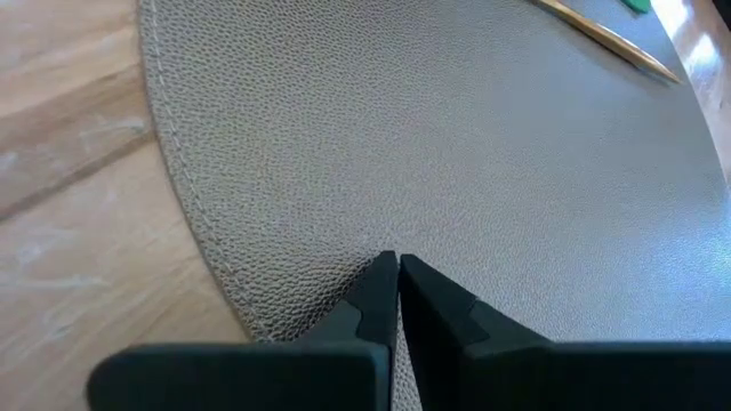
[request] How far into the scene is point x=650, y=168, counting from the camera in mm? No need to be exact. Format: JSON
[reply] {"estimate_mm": 217}
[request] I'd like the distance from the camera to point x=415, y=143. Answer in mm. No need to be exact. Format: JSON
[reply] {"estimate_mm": 134}
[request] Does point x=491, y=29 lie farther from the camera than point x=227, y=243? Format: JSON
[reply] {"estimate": true}
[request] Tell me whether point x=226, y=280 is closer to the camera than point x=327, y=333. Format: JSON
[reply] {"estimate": false}
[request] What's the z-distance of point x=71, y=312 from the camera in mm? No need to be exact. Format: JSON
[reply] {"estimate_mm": 78}
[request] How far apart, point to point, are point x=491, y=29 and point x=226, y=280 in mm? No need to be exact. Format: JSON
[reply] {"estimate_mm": 163}
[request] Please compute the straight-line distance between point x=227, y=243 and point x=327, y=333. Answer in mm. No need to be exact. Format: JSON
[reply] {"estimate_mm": 47}
